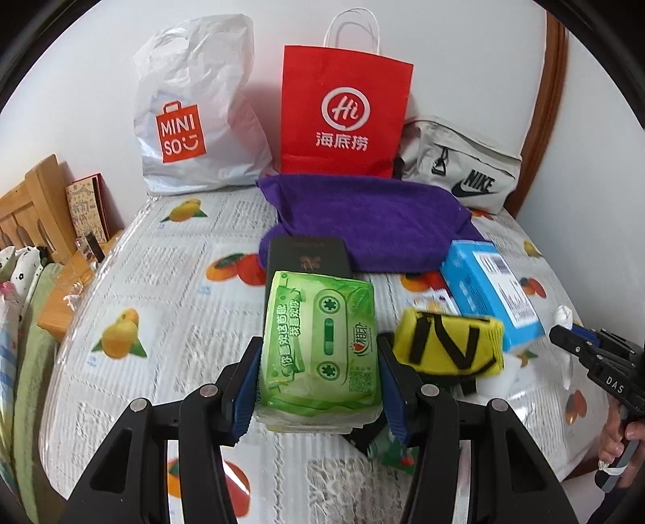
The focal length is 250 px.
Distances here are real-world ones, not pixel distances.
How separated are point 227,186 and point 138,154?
32.7cm

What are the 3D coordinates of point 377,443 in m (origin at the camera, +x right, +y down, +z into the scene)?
(0.047, 0.129, 0.161)

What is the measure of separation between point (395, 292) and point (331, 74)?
14.59 inches

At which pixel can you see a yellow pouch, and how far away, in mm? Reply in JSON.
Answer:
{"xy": [450, 349], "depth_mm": 184}

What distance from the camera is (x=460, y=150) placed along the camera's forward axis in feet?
1.331

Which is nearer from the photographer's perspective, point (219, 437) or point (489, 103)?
point (219, 437)

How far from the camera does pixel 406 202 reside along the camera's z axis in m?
0.447

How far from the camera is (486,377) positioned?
0.163 meters

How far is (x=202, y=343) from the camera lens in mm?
222

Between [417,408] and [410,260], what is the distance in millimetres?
250

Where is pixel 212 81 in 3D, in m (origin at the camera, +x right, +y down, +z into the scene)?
(-0.157, -0.292, 0.251)

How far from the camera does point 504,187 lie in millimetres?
448

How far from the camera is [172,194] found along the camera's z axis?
0.398m

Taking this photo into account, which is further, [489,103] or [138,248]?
[489,103]

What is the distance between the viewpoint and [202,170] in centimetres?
35.7

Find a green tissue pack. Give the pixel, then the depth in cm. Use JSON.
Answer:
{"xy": [321, 347], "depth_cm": 10.7}

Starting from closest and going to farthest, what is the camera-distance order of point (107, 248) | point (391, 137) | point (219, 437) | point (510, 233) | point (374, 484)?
1. point (219, 437)
2. point (374, 484)
3. point (391, 137)
4. point (510, 233)
5. point (107, 248)

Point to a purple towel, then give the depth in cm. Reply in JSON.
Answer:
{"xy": [371, 226], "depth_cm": 37.5}

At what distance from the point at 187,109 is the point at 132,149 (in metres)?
0.341

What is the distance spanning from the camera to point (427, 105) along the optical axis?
447mm

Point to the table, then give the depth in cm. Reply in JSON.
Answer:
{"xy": [161, 335], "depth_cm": 21.9}
